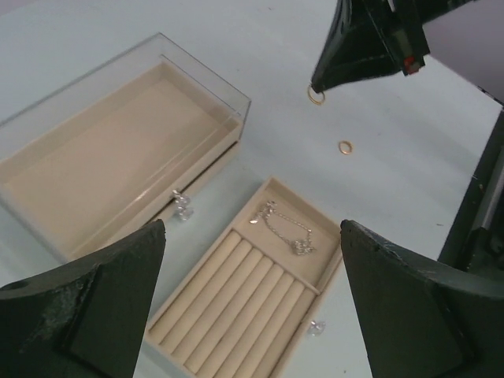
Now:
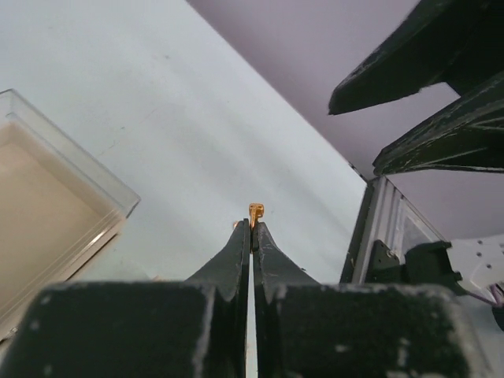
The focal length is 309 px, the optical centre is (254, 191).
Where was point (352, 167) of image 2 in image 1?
[483, 91]
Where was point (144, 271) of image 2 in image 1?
[261, 177]
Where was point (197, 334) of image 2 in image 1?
on the gripper
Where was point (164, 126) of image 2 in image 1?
[271, 66]
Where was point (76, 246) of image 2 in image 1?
[209, 147]
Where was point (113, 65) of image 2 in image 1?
[227, 23]
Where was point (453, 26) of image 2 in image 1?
out of view
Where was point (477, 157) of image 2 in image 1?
moved
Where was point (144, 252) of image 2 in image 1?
[260, 163]
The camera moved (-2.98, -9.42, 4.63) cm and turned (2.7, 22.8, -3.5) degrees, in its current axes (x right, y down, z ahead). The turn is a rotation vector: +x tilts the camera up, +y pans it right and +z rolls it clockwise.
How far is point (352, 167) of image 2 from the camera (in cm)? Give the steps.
Match in image 1: (483, 91)
Lens distortion: small
With the camera's turn undone = (483, 91) rotated by (-2.7, -22.8, 3.5) degrees = (332, 131)
Parallax in y = 131 − 167 = -36 px
Pixels from centre = 131 − 191 = -60 px
Depth = (focal length × move down − pixels from centre × move ahead) / parallax = (309 × (-9.42) − (-60) × 4.63) / (-36) = (-2910.78 − (-277.8)) / (-36) = -2632.98 / (-36) = 73.1 cm
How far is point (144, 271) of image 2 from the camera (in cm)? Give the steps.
Match in image 1: (261, 177)
Lens distortion: small
With the camera's turn undone = (261, 177) rotated by (-2.7, -22.8, 3.5) degrees = (133, 188)
Parallax in y = 188 − 271 = -83 px
Pixels from centre = 188 − 191 = -3 px
Depth = (focal length × move down − pixels from centre × move ahead) / parallax = (309 × (-9.42) − (-3) × 4.63) / (-83) = (-2910.78 − (-13.89)) / (-83) = -2896.89 / (-83) = 34.9 cm
